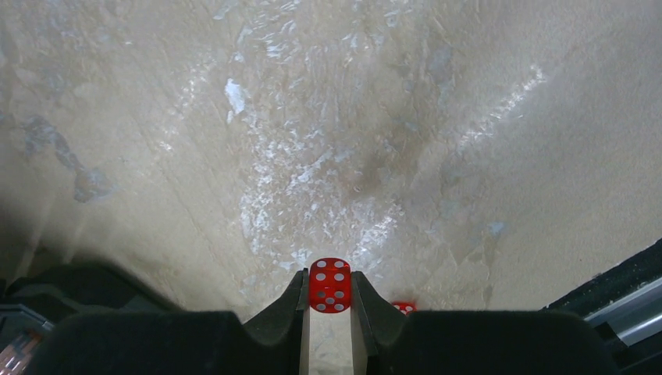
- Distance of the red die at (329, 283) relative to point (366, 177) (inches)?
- ~2.4 inches.
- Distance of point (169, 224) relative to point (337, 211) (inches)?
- ~4.1 inches.
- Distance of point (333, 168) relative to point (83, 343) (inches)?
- ~5.9 inches.
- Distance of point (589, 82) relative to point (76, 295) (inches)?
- ~11.3 inches.
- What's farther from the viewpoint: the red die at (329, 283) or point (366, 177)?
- Point (366, 177).
